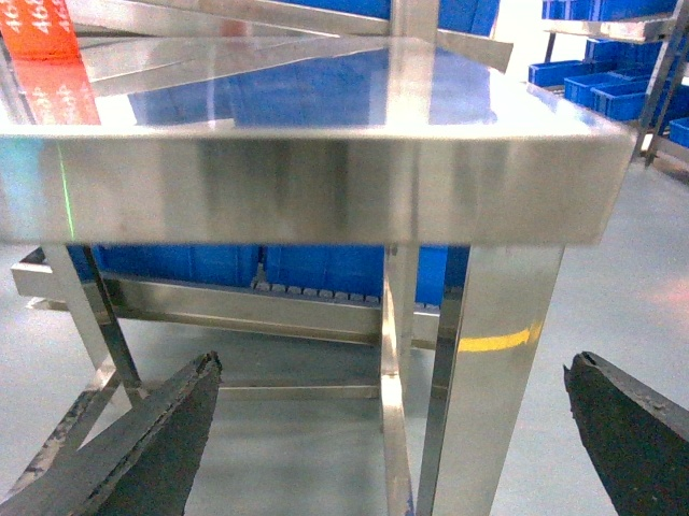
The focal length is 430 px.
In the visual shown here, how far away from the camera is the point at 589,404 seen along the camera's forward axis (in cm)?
9.0

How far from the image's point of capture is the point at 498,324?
19.0 cm

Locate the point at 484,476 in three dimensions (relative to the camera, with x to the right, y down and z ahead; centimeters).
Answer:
(7.3, 11.6, 23.5)

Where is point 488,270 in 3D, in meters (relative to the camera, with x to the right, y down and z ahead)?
(0.056, 0.002, 0.176)

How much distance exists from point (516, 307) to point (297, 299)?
759 millimetres

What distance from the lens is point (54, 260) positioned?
73.8cm

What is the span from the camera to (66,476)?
0.214 ft

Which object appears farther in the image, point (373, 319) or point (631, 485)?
point (373, 319)

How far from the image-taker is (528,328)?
19.3 centimetres

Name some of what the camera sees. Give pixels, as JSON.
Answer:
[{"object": "shiny steel tabletop", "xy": [270, 87]}]

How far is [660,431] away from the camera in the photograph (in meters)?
0.07

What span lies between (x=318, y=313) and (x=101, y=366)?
0.45 metres

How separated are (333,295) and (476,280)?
0.80 meters

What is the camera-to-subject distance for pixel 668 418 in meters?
0.07

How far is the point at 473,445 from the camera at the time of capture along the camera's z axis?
0.22m

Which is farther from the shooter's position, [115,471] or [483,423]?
[483,423]

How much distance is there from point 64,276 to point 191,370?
2.678 feet

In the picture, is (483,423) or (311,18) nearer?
(483,423)
